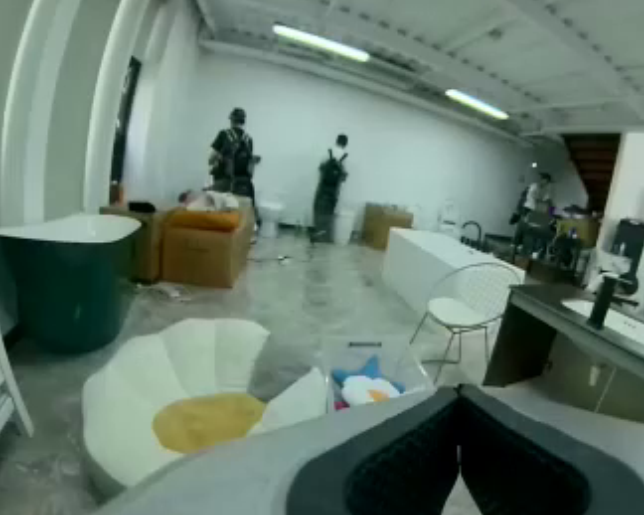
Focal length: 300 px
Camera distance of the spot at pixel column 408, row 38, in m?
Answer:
3.087
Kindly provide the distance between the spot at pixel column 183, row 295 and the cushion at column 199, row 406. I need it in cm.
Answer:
140.8
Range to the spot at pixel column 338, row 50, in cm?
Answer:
337.1
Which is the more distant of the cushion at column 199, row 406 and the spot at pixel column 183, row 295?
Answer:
spot at pixel column 183, row 295
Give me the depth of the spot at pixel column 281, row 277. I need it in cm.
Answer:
306.0
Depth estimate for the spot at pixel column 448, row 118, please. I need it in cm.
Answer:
486.8
